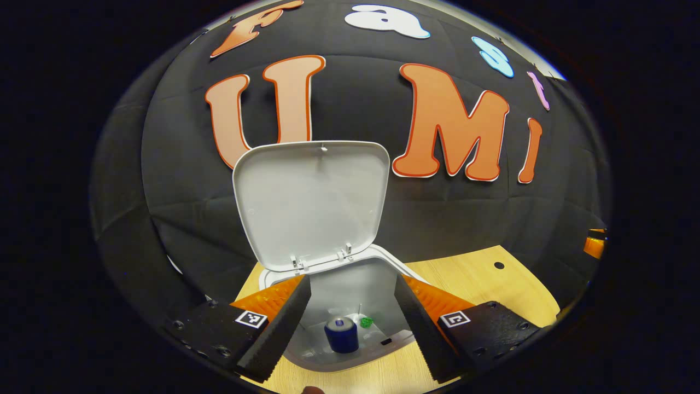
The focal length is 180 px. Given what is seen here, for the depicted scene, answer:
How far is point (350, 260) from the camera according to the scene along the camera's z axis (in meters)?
0.288

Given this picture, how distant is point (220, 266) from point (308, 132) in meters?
0.657

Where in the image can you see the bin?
(382, 274)

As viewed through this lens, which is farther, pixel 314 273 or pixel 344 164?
pixel 314 273

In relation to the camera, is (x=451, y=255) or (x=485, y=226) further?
(x=451, y=255)

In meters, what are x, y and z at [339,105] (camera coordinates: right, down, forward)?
(-0.020, -0.219, 0.298)

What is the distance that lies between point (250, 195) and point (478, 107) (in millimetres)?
515

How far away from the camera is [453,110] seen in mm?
292

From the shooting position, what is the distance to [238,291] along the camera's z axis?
60.6 cm

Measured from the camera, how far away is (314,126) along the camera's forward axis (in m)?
0.319

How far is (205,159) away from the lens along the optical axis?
1.102 feet

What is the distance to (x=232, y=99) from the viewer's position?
0.896 ft

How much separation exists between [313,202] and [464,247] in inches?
27.12

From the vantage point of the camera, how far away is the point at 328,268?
0.889ft

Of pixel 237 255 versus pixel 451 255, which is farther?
pixel 451 255

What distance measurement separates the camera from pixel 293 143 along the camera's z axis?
6.41 inches

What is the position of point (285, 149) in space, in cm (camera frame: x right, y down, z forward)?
(-6.6, -6.4, 16.5)

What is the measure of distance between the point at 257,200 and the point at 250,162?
5.0cm
